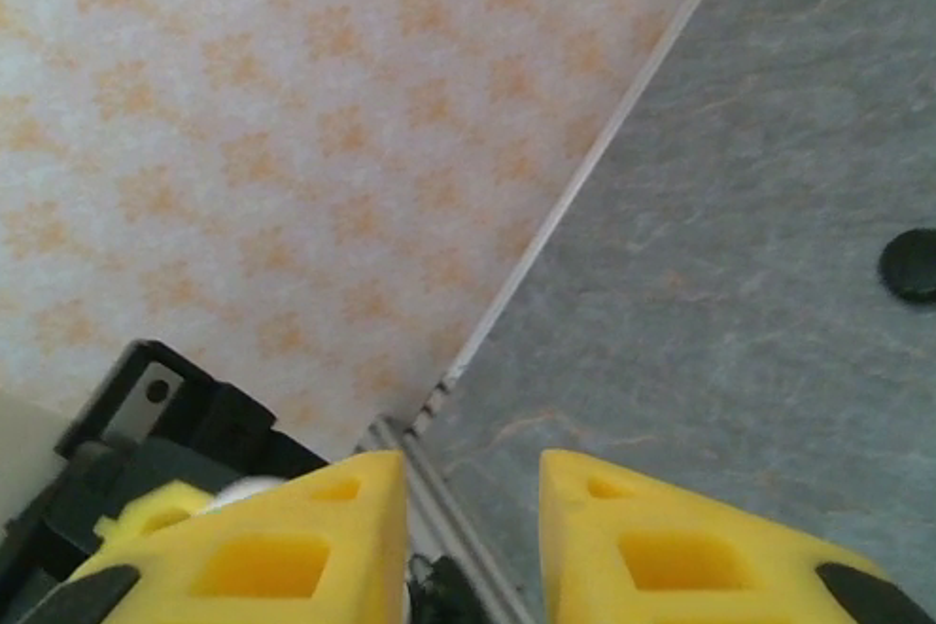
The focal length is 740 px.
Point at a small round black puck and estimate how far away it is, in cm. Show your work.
Pixel: (923, 263)
Endpoints: (924, 229), (924, 303)
Size in the image = 303 - 229 = 74 px
Physical size ≈ 4.7 cm
Depth = focal length · physical size / size in the image = 740 · 4.7 / 74 = 47.0 cm
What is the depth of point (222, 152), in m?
0.686
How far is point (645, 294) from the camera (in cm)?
63.2
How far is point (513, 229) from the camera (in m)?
0.853
